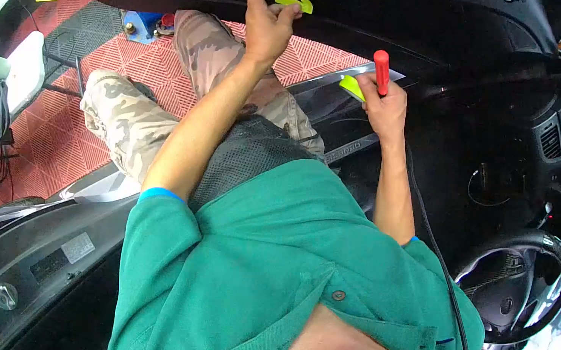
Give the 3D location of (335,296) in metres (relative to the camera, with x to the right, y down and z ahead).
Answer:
(0.053, 0.112, 0.191)

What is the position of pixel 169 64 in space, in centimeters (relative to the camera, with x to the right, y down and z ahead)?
(-49.6, -50.0, 87.9)

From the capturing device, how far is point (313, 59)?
992 millimetres

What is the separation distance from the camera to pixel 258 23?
284 mm

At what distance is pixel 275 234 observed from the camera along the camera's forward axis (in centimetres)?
27.1

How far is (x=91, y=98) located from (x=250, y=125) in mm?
389

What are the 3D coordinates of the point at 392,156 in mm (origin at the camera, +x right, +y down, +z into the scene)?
(194, -29, 368)

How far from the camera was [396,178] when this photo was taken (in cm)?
37.1

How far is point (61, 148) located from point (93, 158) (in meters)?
0.24

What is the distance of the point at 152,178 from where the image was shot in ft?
0.90

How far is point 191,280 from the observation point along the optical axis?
0.653 feet

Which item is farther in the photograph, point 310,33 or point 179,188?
point 310,33

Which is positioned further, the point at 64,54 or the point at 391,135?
the point at 64,54

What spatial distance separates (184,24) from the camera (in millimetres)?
397

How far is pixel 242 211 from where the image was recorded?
28.9 centimetres

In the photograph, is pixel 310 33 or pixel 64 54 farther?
pixel 64 54

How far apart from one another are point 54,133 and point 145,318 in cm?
127.5

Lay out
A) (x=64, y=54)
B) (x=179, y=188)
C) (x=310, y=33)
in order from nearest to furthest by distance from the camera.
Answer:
(x=179, y=188)
(x=310, y=33)
(x=64, y=54)

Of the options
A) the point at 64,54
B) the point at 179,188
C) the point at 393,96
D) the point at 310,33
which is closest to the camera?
the point at 179,188

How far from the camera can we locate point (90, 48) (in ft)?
2.48

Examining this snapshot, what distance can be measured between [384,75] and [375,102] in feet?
0.20

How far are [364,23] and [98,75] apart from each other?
28.52 inches

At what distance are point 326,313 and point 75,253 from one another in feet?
1.62
